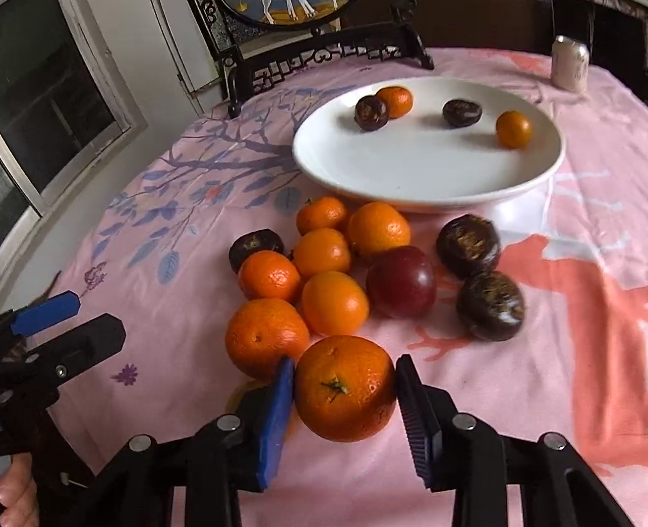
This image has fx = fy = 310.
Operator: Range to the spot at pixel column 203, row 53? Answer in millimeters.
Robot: Around 1220 millimeters.
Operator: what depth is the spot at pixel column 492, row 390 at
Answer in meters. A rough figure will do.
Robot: Estimated at 0.13 meters.
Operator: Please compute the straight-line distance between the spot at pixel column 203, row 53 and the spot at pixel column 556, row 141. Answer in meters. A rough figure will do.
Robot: They're about 1.63 meters apart.
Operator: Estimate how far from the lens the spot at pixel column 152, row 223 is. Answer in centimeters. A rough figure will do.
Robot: I'd say 34 centimeters.
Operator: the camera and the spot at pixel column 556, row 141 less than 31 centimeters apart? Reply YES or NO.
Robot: YES
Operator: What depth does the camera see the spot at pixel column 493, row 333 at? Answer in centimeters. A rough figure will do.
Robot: Roughly 13 centimeters from the viewpoint.
